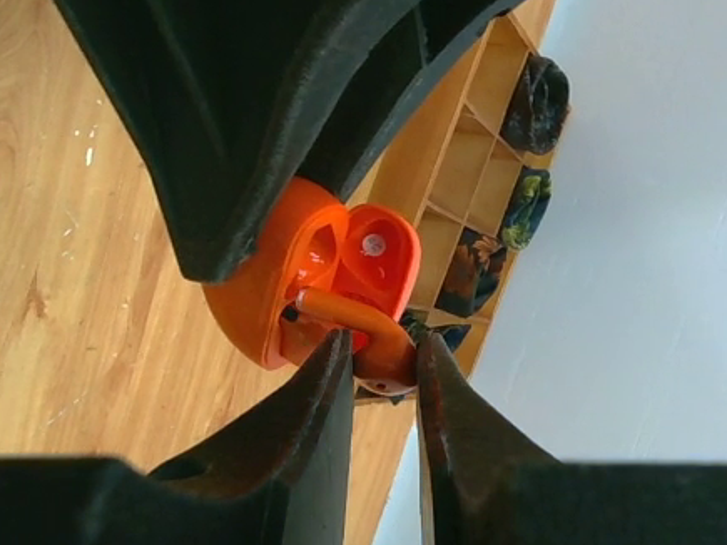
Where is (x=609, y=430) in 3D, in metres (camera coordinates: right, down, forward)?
(0.265, 0.170, 0.684)

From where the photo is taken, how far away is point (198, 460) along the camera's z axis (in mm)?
79

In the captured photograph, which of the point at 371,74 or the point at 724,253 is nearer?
the point at 371,74

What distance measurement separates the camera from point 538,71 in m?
0.567

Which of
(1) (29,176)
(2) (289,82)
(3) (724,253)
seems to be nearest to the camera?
(2) (289,82)

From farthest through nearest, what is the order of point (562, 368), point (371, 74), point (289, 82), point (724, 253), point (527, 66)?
point (562, 368) > point (724, 253) > point (527, 66) > point (371, 74) > point (289, 82)

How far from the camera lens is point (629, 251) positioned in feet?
2.227

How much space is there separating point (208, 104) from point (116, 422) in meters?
0.316

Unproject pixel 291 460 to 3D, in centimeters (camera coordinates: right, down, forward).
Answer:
(-0.8, 2.2, 7.8)

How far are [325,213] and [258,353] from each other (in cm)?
3.9

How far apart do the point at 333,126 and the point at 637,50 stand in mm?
646

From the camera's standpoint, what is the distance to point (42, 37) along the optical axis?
0.284m

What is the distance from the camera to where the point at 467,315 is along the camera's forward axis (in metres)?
0.588

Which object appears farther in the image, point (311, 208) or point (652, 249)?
point (652, 249)

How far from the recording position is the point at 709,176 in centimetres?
63.8

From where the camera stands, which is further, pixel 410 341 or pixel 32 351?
pixel 32 351

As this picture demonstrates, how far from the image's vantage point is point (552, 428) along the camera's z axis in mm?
718

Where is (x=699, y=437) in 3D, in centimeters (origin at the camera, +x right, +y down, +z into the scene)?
(34.1, 16.7, 63.6)

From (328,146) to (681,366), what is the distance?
2.008ft

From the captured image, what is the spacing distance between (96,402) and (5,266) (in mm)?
104

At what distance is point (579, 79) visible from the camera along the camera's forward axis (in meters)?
0.713

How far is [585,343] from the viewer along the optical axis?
701 millimetres

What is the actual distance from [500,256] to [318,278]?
495 mm
